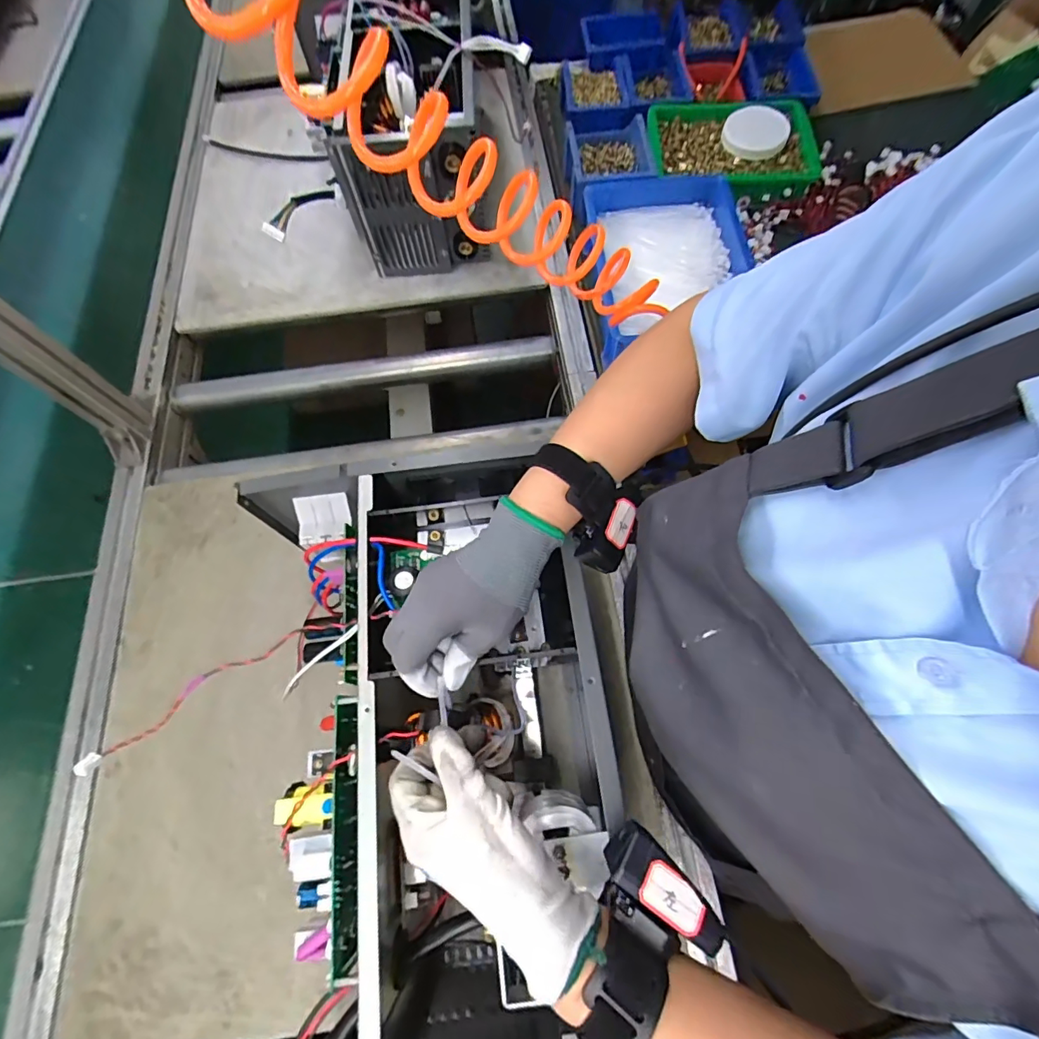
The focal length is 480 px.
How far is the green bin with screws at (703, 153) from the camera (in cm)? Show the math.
Endpoints: (652, 151), (818, 146)
Actual size ≈ 27.8 cm
Apparent size = √((818 − 652)² + (151 − 146)²) = 166 px
Depth = focal length × actual size ÷ apparent size = 480 × 27.8 ÷ 166 = 80.4 cm
